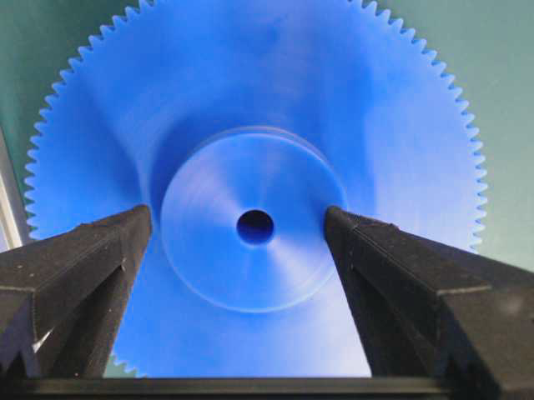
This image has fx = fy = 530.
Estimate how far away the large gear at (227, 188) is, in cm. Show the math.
Real span ≈ 14.6 cm
Endpoints: (31, 188), (484, 188)
Apparent span = 484 - 31 = 453 px
Distance from the camera = focal length * real span / apparent span = 530 * 14.6 / 453 = 17.1 cm
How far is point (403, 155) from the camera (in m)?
0.169
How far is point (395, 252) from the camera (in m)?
0.119
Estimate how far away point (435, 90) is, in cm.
16.2
